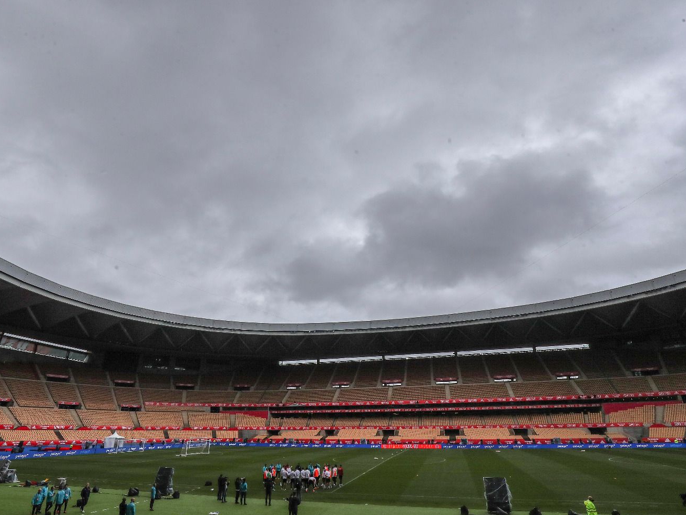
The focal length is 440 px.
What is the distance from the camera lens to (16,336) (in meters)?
57.6

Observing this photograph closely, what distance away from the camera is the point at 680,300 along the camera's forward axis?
174ft

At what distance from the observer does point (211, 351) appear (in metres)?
74.3

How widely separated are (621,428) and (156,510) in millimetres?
55435

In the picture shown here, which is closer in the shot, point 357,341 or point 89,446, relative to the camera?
point 89,446

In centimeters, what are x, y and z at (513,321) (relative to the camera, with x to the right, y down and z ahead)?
(2367, 900, 6326)

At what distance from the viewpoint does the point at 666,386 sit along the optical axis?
5720 cm

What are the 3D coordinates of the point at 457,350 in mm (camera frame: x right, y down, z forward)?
(19114, 15701, 75462)

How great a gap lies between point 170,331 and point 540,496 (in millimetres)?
57265

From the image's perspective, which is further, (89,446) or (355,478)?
(89,446)

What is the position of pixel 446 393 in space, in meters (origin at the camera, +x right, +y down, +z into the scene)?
(14.96, 19.83, 65.25)

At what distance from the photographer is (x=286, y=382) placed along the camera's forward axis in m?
76.5

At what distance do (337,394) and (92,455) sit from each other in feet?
124

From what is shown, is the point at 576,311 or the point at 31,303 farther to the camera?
the point at 576,311

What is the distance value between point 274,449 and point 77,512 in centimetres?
3428

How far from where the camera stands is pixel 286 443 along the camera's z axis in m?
56.5

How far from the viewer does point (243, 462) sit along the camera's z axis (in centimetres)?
3558

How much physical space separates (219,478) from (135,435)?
43558 millimetres

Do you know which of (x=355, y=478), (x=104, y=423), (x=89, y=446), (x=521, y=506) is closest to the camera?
(x=521, y=506)

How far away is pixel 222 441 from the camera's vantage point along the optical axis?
190ft

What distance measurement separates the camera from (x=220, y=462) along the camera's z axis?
3524cm

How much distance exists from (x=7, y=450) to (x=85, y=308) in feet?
59.3

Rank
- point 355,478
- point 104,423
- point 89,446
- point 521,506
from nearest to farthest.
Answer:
point 521,506 < point 355,478 < point 89,446 < point 104,423
